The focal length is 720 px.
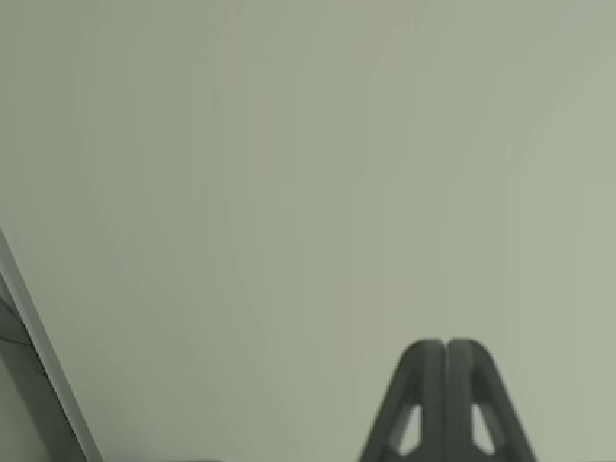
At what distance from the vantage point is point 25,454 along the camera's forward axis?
3.097ft

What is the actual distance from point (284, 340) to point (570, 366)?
32.9 cm

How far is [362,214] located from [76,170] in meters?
0.28

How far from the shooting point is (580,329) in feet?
2.44

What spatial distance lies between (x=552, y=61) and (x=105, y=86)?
40.6cm

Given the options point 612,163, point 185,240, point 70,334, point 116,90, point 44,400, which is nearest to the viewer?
point 612,163

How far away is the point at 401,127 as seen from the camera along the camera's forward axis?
0.68 meters

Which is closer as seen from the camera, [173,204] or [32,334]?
[173,204]

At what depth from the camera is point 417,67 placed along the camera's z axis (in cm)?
65.0

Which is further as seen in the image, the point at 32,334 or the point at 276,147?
the point at 32,334

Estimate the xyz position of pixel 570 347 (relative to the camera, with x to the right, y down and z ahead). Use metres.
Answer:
(0.294, 0.130, 0.756)

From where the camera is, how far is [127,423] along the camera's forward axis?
921 mm

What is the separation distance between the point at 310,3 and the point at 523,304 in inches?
14.46

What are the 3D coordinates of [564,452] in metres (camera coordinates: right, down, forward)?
(0.318, 0.277, 0.829)

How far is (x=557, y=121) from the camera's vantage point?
0.65 m

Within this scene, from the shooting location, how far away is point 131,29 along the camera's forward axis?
683mm

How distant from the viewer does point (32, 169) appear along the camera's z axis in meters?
0.77

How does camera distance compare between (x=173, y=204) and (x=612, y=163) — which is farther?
(x=173, y=204)

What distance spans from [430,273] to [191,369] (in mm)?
310

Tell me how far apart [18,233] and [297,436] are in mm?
382

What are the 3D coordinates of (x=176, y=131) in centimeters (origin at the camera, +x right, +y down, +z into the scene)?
(-11.8, -9.2, 72.0)

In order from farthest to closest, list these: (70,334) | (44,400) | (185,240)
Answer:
(44,400) → (70,334) → (185,240)

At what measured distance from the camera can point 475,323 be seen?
759 mm
